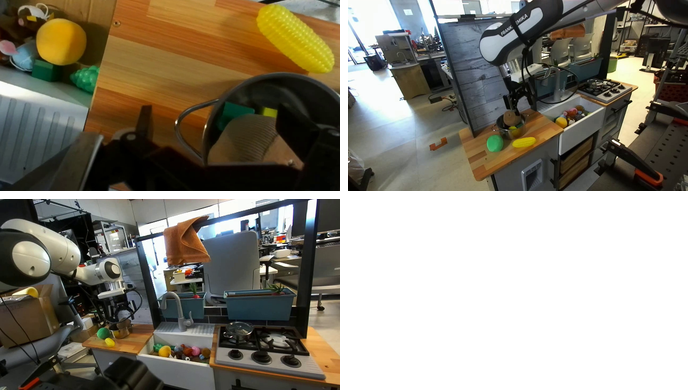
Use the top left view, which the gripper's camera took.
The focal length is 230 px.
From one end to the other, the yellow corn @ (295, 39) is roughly 4 inches.
